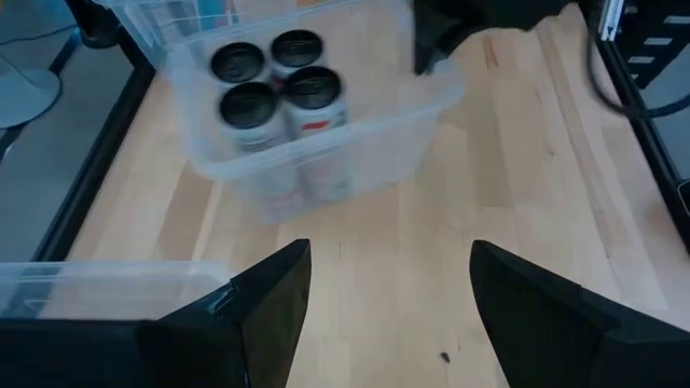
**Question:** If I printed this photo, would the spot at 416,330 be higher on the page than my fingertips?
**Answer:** No.

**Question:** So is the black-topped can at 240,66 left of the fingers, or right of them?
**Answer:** Left, judging by the image.

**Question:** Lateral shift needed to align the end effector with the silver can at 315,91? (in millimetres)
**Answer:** Should be 40 mm left.

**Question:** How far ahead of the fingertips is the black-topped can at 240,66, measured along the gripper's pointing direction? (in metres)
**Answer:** About 0.241 m along the axis.

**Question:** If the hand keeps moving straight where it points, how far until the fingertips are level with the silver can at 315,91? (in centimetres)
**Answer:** 22.4 cm more.

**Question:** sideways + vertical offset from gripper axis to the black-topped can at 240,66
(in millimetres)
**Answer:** The gripper should go 108 mm left and 60 mm up.

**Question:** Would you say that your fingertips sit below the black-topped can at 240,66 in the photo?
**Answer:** Yes.

